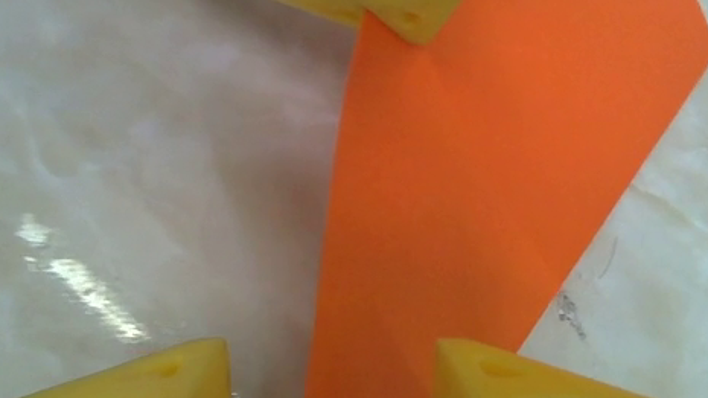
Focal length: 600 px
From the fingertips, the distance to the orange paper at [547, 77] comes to 10 centimetres.
